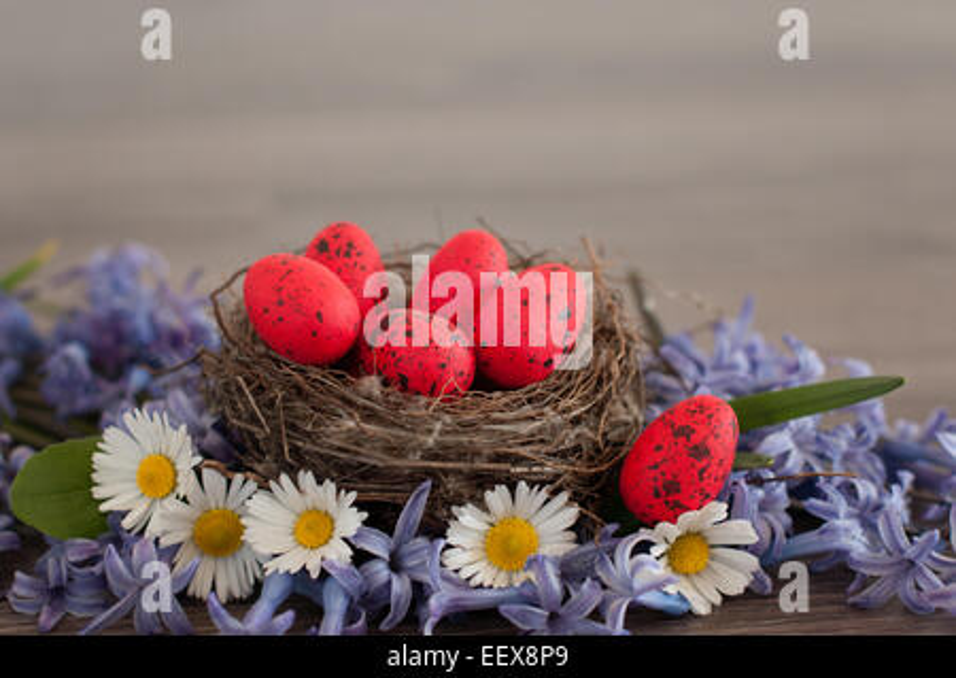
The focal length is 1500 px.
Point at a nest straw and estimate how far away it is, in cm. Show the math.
Position in the image: (432, 430)
Edges: (211, 404), (640, 421)
Size in pixels = sqrt((640 - 211)**2 + (421 - 404)**2) = 429 px
Actual size ~ 9.4 cm
Distance = focal length * actual size / size in pixels = 1500 * 9.4 / 429 = 32.9 cm
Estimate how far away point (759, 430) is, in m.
0.364
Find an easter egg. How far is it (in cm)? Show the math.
Position in the image: (680, 460)
Edges: (634, 513), (727, 404)
Size in pixels = sqrt((727 - 634)**2 + (513 - 404)**2) = 143 px
Actual size ~ 3.1 cm
Distance = focal length * actual size / size in pixels = 1500 * 3.1 / 143 = 32.5 cm
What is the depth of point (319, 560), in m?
0.317
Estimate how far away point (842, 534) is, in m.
0.336
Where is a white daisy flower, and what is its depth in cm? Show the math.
Position in the image: (508, 534)
Edges: (445, 562), (576, 506)
Size in pixels = sqrt((576 - 445)**2 + (562 - 506)**2) = 142 px
Actual size ~ 3.1 cm
Distance = focal length * actual size / size in pixels = 1500 * 3.1 / 142 = 32.7 cm
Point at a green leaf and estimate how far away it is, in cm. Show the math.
Position in the image: (808, 400)
Edges: (738, 415), (901, 381)
Size in pixels = sqrt((901 - 738)**2 + (415 - 381)**2) = 167 px
Actual size ~ 3.9 cm
Distance = focal length * actual size / size in pixels = 1500 * 3.9 / 167 = 35.0 cm
